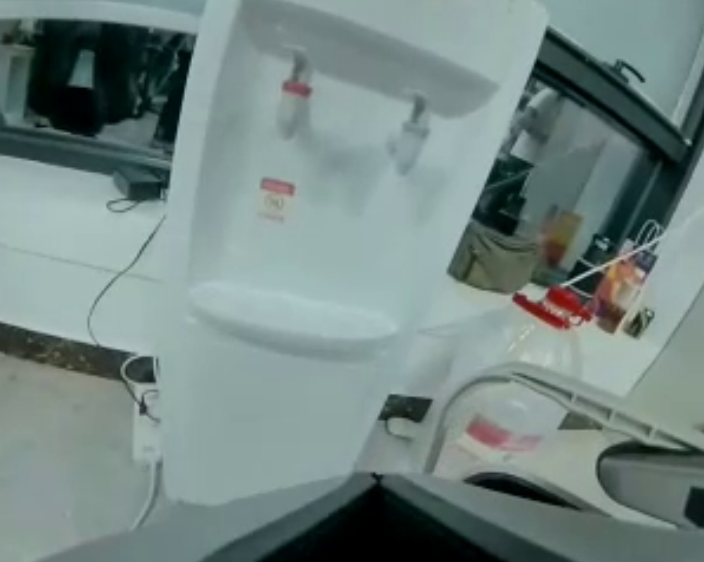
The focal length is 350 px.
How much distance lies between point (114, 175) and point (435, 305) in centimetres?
82.1

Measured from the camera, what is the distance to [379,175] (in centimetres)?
36.0

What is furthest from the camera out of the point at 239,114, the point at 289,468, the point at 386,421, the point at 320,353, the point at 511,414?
the point at 386,421

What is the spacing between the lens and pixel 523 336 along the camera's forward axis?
60.1 centimetres

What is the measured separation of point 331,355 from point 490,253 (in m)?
0.584

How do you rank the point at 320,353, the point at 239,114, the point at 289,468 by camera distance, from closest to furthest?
the point at 239,114
the point at 320,353
the point at 289,468

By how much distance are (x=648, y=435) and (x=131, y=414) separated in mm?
856

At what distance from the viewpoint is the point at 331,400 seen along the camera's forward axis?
0.452 m

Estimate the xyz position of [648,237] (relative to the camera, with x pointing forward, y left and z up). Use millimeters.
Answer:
(1059, -1079, 175)

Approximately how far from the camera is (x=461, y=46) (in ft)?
0.917

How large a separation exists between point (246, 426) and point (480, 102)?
48.0cm

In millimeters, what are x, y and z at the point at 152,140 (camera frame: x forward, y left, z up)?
(1002, 618, 437)

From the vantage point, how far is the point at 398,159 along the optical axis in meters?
0.319

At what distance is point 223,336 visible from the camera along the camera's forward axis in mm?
386

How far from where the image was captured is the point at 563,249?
4.431 feet

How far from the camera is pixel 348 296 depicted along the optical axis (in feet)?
1.368

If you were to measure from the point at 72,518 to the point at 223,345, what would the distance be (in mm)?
464

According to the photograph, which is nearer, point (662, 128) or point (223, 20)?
point (223, 20)

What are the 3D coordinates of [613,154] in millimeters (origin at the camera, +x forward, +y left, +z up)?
(1172, -1023, 518)

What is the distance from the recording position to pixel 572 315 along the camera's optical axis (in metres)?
0.600

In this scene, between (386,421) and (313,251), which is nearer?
(313,251)

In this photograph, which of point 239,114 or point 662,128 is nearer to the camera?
point 239,114

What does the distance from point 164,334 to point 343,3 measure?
374 mm
